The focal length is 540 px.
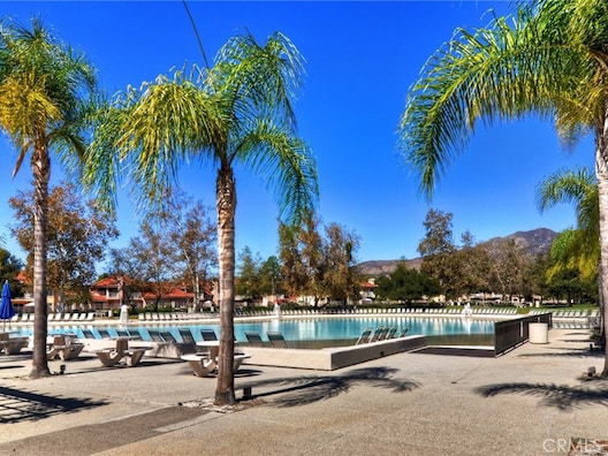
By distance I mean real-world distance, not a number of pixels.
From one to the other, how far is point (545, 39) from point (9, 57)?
11081 mm

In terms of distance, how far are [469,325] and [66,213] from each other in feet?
112

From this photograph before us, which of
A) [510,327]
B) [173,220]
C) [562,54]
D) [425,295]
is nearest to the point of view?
[562,54]

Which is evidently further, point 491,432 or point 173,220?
point 173,220

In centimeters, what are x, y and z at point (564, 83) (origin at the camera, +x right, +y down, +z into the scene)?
(347, -192, 722)

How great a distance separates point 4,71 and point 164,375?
772 cm

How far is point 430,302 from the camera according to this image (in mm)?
77386

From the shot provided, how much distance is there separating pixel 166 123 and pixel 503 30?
431 centimetres

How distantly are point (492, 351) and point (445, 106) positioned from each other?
11.5m

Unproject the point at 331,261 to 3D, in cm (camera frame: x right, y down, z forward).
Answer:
(324, 408, 6469)

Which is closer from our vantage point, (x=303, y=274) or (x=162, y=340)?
(x=162, y=340)

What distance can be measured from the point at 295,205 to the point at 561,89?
4.71 metres

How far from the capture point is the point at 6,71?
11988mm

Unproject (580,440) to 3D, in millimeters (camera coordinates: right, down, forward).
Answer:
(3156, 2423, 6192)

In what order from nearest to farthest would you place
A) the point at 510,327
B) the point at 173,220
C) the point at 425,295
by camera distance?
1. the point at 510,327
2. the point at 173,220
3. the point at 425,295

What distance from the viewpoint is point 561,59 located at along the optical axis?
632 cm

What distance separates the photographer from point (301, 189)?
390 inches

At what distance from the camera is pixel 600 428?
674 cm

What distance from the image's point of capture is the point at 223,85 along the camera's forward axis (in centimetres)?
864

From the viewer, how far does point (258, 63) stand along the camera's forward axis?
8668 mm

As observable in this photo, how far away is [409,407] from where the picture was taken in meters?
8.29

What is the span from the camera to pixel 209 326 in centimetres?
4216
